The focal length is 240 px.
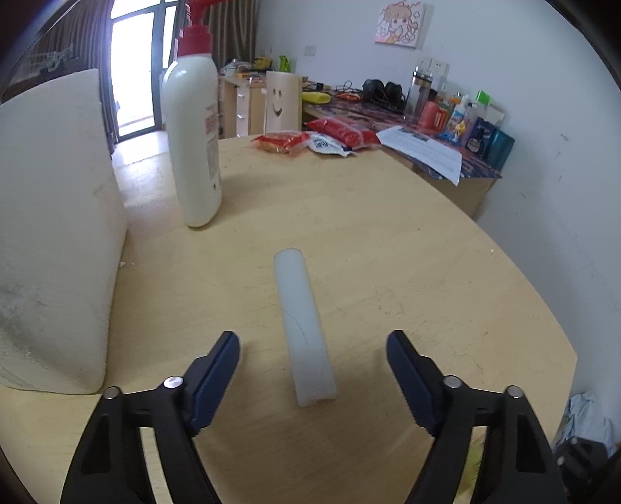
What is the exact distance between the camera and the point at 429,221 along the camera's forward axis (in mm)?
258

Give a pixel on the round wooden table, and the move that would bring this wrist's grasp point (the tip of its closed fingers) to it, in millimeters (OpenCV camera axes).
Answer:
[388,240], offset (73, -62, 89)

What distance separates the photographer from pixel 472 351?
0.151 metres

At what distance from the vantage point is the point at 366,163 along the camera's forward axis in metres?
0.342

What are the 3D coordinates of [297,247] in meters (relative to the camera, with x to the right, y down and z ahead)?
(-0.013, -0.018, 0.196)

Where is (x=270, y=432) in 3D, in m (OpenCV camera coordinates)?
(-0.022, 0.087, 0.105)

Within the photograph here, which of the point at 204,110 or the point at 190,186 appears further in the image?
the point at 190,186

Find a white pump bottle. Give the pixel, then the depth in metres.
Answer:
(193, 140), 0.139 metres

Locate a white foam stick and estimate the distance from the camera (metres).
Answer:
[305, 330], 0.142 metres

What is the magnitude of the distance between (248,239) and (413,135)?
59.7 centimetres

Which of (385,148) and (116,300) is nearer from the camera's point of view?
(116,300)

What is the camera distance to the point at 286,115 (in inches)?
27.75

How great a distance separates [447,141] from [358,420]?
0.862m

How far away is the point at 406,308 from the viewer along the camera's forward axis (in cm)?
17.1

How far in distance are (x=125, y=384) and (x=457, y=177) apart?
580mm

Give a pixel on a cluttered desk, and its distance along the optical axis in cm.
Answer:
(427, 131), 66.2 cm

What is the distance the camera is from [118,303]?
13.5 cm

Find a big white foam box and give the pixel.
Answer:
(54,232)

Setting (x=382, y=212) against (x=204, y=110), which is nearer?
(x=204, y=110)

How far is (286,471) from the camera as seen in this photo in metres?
0.091

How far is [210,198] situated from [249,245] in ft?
0.182

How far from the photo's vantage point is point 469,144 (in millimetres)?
632
